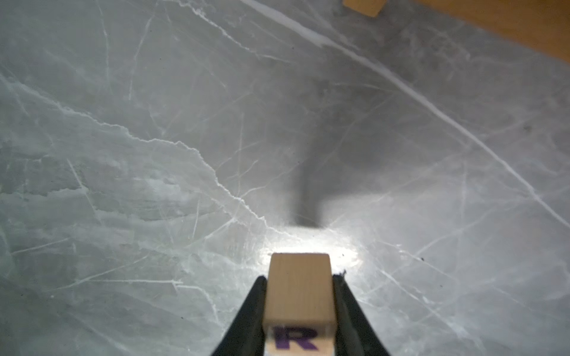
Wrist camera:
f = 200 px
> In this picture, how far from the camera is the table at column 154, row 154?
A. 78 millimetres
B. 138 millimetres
B. 138 millimetres
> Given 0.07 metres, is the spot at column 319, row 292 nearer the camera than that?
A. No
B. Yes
A. No
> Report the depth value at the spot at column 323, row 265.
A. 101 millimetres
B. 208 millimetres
A. 101 millimetres
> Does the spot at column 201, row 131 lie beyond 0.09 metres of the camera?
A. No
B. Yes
B. Yes
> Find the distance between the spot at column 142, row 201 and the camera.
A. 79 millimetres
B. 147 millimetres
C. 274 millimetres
B. 147 millimetres
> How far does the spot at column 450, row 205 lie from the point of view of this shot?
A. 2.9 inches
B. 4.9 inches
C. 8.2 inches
B. 4.9 inches
